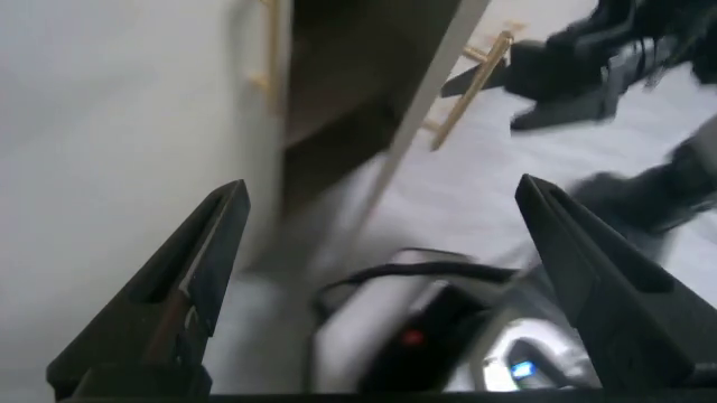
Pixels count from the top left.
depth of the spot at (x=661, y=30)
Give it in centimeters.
Estimated at 31.0 centimeters.

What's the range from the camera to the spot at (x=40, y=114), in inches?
The spot at (x=40, y=114) sits about 9.0 inches away.

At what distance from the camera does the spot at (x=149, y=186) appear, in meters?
Roughly 0.355 meters from the viewpoint.

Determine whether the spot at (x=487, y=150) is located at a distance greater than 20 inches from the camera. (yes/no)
yes

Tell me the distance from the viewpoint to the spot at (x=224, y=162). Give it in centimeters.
Around 42.1 centimeters.

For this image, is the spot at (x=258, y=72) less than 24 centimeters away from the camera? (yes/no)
no

